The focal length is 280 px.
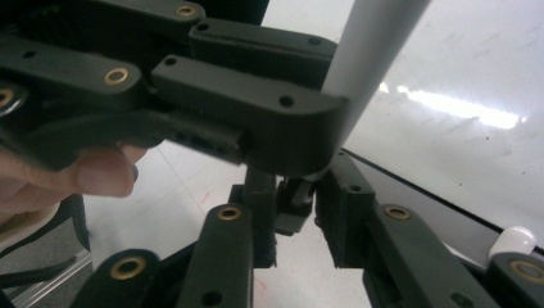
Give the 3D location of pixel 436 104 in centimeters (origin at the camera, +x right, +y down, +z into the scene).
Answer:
(10.4, -3.1, 17.4)

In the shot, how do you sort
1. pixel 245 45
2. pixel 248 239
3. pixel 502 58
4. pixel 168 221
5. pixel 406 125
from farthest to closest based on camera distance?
pixel 168 221 → pixel 406 125 → pixel 502 58 → pixel 245 45 → pixel 248 239

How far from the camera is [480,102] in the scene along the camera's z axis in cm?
15.7

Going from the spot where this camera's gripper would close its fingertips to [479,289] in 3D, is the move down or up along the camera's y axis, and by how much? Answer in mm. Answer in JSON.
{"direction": "down", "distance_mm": 17}

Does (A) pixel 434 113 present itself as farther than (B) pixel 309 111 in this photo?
Yes

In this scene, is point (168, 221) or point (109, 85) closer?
point (109, 85)

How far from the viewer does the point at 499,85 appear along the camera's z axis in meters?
0.15

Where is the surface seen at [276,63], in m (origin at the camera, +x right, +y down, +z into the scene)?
(0.002, -0.027, 0.084)

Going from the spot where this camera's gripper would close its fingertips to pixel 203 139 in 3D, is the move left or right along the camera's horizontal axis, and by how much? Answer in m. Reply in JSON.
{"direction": "left", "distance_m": 0.026}

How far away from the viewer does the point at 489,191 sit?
14.9cm

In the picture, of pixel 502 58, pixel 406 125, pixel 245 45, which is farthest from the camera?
pixel 406 125

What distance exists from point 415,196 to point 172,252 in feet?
0.66

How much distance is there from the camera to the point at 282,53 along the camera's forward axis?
0.268 ft

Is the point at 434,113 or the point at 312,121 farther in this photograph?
the point at 434,113

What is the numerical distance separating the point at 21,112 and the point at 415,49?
208 millimetres

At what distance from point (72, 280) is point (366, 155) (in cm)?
146.1

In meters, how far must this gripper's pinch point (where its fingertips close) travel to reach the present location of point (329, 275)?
0.11

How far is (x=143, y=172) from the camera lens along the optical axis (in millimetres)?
334

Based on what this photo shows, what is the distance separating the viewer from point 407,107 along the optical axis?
187mm

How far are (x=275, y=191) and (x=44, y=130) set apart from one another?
64 millimetres

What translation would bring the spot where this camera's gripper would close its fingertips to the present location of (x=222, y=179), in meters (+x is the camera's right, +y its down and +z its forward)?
(-0.059, 0.019, 0.172)

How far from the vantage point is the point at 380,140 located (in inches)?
7.78

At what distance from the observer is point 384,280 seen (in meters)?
0.07

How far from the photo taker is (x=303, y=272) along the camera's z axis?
192 millimetres

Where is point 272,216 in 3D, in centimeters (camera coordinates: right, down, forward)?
(0.0, 1.8, 7.8)

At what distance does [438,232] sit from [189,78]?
0.611ft

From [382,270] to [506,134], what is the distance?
13.3cm
